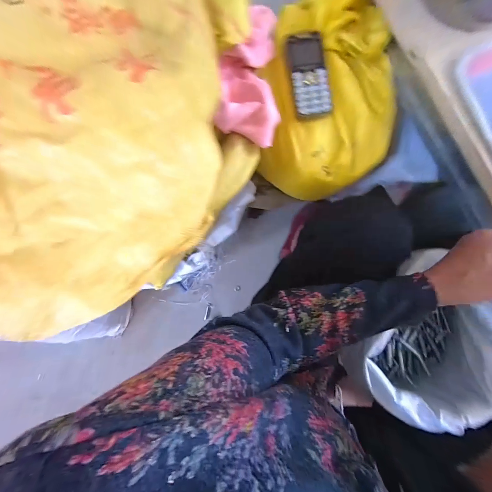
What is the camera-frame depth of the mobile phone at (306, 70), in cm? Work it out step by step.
Edge pixels: (300, 34), (315, 118)
Real size parallel to the image plane ≈ 13.0 cm
Size in pixels = sqrt((315 - 300)^2 + (118 - 34)^2) = 85 px
Focal length ≈ 240 px
Distance from the camera = focal length * real size / size in pixels = 240 * 13.0 / 85 = 36.7 cm
